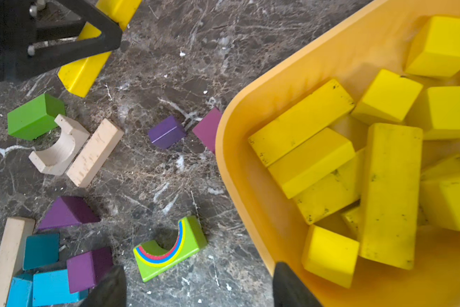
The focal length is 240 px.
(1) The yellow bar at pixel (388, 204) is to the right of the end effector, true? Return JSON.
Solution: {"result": true}
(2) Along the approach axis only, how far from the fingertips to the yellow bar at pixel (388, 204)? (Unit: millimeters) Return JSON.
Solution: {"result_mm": 67}
